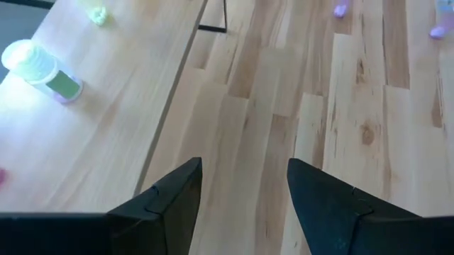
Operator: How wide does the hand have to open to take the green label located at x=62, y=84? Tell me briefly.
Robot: In reality, the green label located at x=62, y=84 is 18 mm wide.
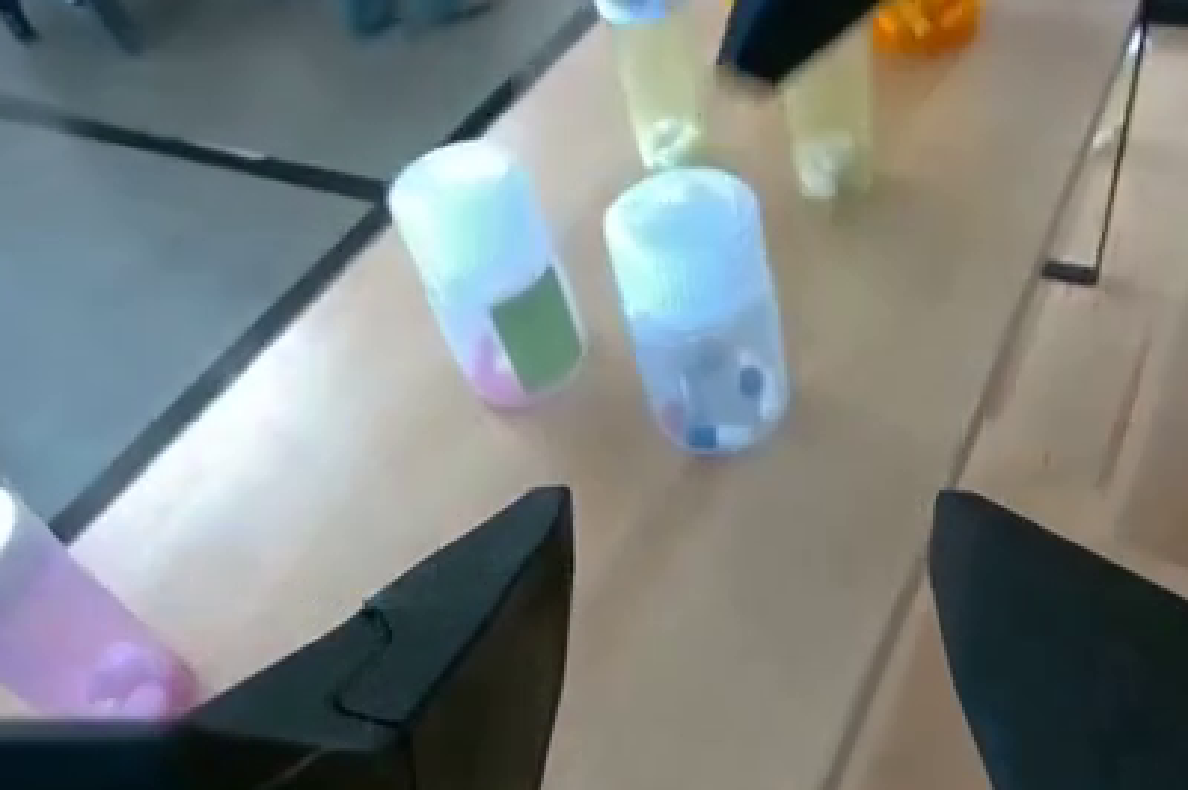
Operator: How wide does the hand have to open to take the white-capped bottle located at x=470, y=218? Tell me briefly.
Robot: In reality, the white-capped bottle located at x=470, y=218 is 31 mm wide.
